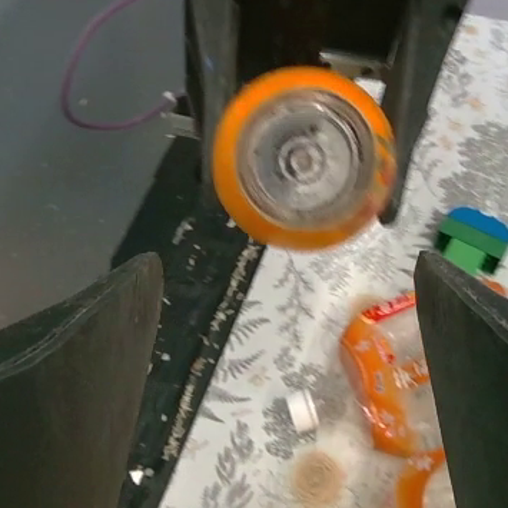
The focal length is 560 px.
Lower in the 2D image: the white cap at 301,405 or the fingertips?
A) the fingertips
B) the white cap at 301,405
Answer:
B) the white cap at 301,405
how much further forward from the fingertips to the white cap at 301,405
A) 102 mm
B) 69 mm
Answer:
B) 69 mm
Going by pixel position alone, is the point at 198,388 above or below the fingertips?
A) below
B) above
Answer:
A) below
